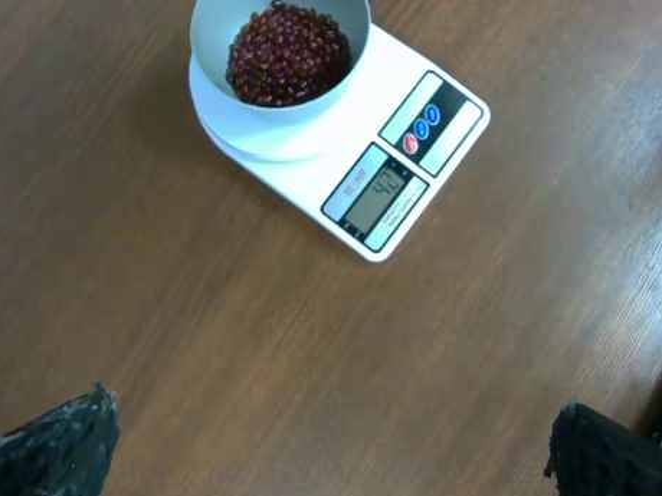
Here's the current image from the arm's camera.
Prompt: What move in the plane perpendicular to the gripper's axis makes the tool tip face the bowl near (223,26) head-on, in inches?
Response: 3.4 inches to the left / 3.0 inches up.

Prompt: Left or right: which way must the jaws travel to line up with the scale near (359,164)?
Response: Right.

Prompt: 20 inches forward along the gripper axis — would that still leave it short of the scale? Reply YES or NO.
Response: NO.

Prompt: By how much should the gripper move forward to bring its tips level with the bowl, in inches?
Response: 12.1 inches.

